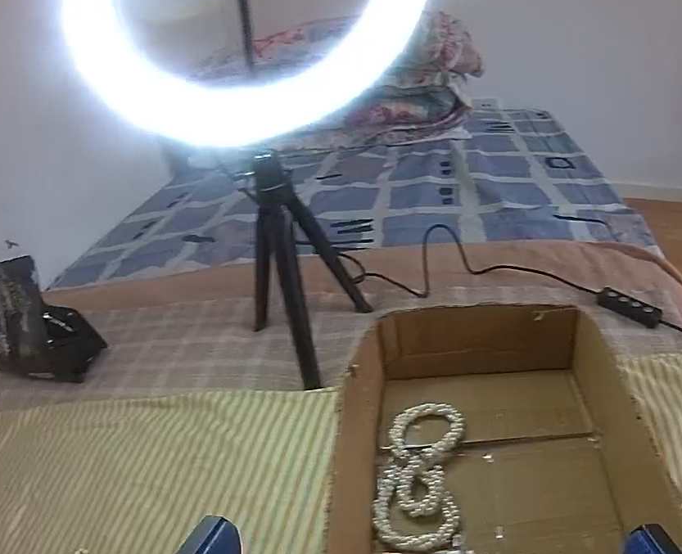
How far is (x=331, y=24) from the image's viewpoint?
107.6cm

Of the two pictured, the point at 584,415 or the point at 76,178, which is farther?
the point at 76,178

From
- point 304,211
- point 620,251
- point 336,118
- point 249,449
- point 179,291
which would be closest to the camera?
point 249,449

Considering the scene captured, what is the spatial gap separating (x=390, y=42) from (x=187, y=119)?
0.157 m

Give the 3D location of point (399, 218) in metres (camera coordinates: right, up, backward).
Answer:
(0.086, 0.088, -0.754)

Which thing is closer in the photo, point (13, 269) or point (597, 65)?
point (13, 269)

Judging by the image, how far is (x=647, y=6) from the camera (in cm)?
122.8

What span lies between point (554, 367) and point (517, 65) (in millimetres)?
1370

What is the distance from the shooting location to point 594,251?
560mm

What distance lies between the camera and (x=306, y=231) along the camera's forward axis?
1.446 feet

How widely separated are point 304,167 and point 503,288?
681 millimetres

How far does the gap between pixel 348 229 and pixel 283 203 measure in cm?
34.0

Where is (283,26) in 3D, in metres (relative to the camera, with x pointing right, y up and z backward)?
(-0.211, 0.815, -1.484)

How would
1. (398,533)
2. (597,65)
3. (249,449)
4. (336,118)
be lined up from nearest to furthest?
1. (398,533)
2. (249,449)
3. (336,118)
4. (597,65)

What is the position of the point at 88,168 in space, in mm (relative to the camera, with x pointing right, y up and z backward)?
(-539, 251, -962)

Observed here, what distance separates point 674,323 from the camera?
41.1 centimetres

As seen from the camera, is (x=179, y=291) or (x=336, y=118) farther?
(x=336, y=118)

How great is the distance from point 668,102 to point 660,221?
1.409 ft

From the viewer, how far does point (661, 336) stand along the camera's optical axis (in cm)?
39.8

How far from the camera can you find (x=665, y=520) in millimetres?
194

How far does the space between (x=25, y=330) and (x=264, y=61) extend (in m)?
0.824

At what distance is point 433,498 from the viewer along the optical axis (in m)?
0.280

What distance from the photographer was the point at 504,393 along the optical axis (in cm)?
36.3
